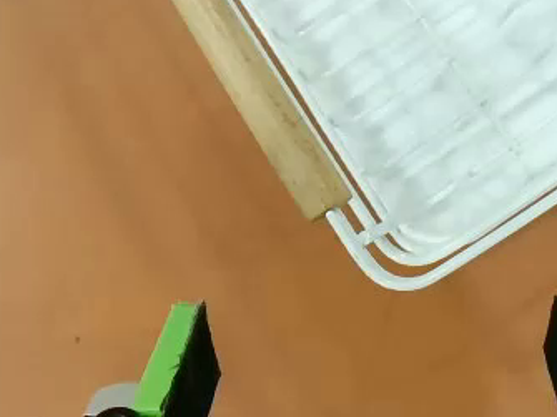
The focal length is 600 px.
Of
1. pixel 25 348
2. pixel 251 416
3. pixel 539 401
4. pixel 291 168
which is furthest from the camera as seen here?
pixel 25 348

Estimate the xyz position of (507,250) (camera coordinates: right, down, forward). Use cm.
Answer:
(11.1, 2.2, 27.9)

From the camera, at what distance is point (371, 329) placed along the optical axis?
29.7cm

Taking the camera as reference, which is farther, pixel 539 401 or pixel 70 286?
pixel 70 286

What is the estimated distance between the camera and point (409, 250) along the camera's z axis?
283mm

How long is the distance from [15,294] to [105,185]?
3.84 inches

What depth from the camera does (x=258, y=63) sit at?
0.568ft

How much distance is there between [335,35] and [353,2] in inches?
0.79

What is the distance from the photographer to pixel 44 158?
1.154ft

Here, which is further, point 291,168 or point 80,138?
point 80,138

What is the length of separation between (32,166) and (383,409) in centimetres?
24.7

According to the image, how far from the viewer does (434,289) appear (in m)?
0.289

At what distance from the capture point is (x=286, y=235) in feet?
1.015

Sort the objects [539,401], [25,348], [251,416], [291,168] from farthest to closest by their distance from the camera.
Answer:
[25,348] > [251,416] > [539,401] > [291,168]

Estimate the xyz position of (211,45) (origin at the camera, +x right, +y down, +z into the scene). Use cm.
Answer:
(-2.1, -4.8, 17.6)

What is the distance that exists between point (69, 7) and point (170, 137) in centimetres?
11.4

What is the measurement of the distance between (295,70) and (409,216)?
0.306 feet

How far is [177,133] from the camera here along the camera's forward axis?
1.072ft

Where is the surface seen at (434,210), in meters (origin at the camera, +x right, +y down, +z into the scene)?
(0.074, 0.001, 0.280)

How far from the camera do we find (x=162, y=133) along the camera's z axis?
32.9 cm

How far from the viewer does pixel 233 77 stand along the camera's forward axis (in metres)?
0.173

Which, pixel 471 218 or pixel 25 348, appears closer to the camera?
pixel 471 218

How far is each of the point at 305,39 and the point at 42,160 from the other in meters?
0.177
